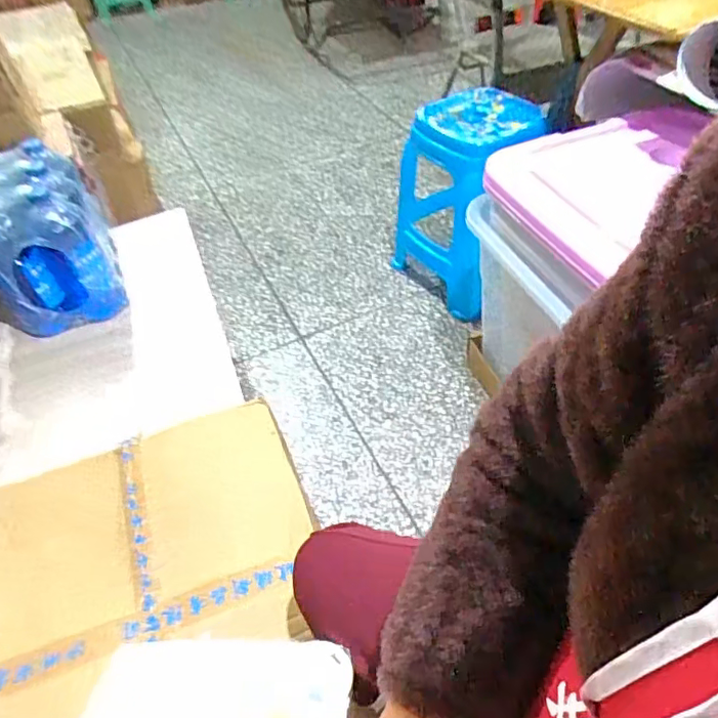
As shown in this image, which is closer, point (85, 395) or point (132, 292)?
point (85, 395)

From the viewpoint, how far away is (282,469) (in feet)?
2.843

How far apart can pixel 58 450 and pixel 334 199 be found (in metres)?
1.281

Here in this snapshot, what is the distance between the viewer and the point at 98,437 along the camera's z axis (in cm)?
106.3

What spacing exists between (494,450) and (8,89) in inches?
55.99

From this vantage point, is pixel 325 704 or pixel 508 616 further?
pixel 325 704

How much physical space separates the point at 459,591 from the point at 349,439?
98.9cm

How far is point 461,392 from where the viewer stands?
137.8cm

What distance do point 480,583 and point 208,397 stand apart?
2.773 feet

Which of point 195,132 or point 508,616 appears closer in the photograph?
point 508,616

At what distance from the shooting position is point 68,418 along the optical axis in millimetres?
1066

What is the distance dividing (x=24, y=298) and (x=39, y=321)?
0.055 metres

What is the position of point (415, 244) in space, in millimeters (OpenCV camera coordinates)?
(163, -320, 1646)

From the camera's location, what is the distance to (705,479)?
0.170 metres

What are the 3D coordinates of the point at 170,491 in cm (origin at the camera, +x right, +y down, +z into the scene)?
(-27.2, 19.4, 84.5)

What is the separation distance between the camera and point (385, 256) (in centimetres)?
177.3

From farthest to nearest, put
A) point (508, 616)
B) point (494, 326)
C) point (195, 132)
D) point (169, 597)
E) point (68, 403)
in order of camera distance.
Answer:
1. point (195, 132)
2. point (494, 326)
3. point (68, 403)
4. point (169, 597)
5. point (508, 616)

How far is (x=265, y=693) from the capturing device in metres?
0.491

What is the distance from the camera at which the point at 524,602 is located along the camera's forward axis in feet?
1.038

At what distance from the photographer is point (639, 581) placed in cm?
19.1

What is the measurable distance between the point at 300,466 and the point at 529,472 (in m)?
0.988

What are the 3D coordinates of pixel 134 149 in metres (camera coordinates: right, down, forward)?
(-0.687, -0.642, 1.882)

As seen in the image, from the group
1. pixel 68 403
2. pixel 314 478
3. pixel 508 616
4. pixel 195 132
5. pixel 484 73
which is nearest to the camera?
pixel 508 616
